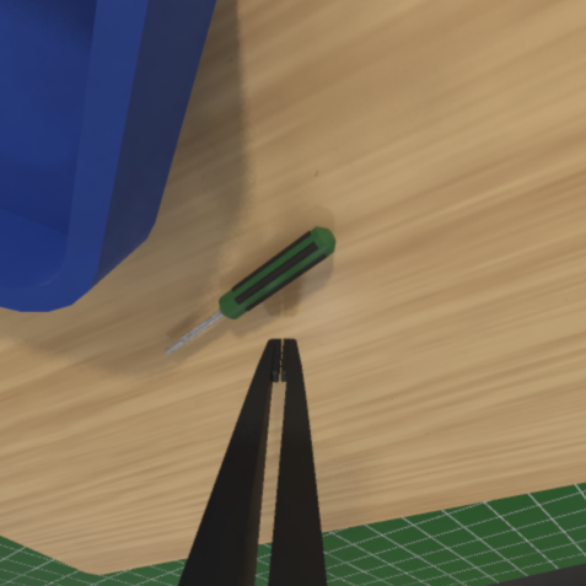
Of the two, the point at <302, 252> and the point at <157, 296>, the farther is the point at <157, 296>.
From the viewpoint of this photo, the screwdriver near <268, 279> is 10.8 cm away.
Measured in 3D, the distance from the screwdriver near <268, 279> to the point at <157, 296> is 5.0 cm.
